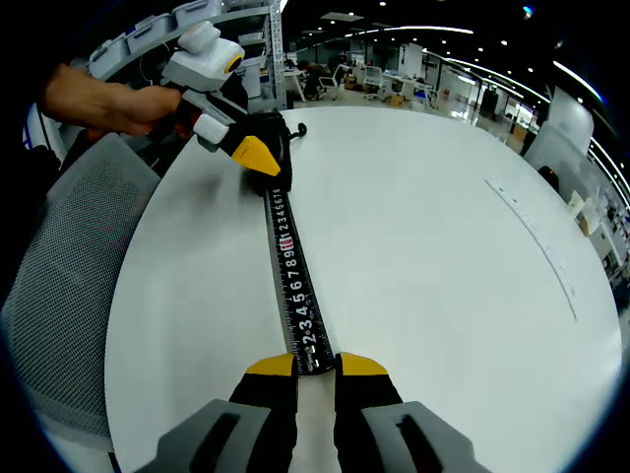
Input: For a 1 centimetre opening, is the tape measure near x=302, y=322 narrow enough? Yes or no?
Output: No.
